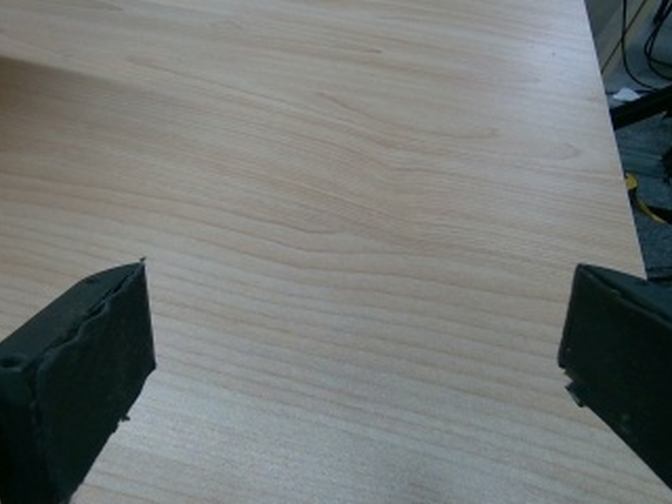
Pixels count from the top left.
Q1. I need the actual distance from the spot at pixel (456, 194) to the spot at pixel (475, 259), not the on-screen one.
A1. I'd say 37 mm.

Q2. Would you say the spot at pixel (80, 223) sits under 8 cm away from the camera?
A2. no

